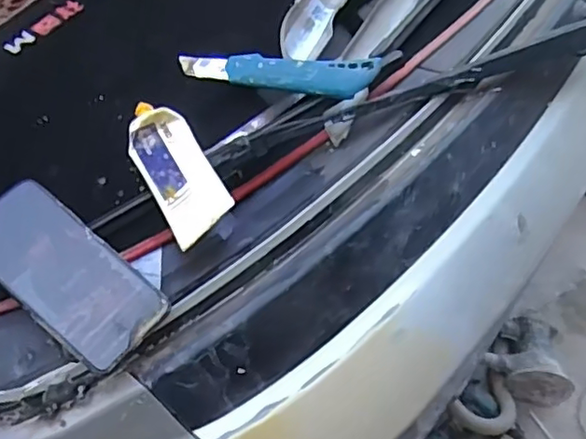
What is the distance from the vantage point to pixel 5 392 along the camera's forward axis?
42.8cm

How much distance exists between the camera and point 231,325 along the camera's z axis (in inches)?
19.49

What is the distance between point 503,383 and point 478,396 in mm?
89

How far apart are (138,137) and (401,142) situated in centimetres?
25.0

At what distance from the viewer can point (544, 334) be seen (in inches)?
57.67

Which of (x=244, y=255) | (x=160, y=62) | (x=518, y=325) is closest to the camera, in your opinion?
(x=244, y=255)

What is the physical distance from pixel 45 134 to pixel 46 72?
2.98 inches

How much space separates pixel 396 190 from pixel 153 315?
0.827 feet

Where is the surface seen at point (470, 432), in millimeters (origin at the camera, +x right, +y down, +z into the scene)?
(393, 473, 1364)

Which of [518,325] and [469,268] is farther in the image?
[518,325]

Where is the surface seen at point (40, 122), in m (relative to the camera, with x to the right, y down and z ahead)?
(-0.229, -0.088, 0.535)

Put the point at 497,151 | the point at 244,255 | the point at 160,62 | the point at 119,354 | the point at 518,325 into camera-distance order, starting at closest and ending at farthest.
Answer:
the point at 119,354 → the point at 244,255 → the point at 160,62 → the point at 497,151 → the point at 518,325

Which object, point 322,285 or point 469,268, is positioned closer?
point 322,285

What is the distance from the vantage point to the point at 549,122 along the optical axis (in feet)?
2.32

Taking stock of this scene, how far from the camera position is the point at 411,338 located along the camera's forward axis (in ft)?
1.93

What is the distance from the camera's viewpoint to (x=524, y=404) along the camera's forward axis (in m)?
1.43

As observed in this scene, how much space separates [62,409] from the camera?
1.471 ft

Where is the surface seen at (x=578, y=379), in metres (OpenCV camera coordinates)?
(0.679, 0.382, 1.478)

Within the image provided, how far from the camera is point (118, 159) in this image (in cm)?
53.3

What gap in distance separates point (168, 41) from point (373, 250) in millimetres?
284

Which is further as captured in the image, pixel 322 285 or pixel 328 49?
pixel 328 49

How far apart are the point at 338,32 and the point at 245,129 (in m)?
0.16

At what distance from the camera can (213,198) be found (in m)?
0.47
